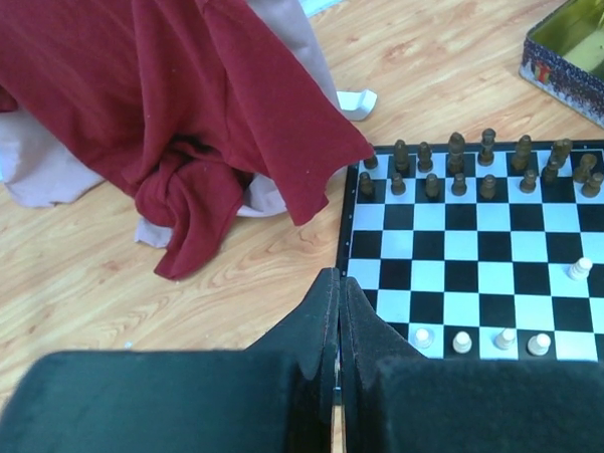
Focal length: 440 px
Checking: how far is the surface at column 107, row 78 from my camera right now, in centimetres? 42.8 cm.
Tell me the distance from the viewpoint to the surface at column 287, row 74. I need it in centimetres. 27.9 cm.
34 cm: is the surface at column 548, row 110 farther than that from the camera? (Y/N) Y.
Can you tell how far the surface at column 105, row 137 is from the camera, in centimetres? 53.8 cm.
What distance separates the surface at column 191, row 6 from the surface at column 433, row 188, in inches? 11.1 in.
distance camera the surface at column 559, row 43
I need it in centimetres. 48.3 cm.
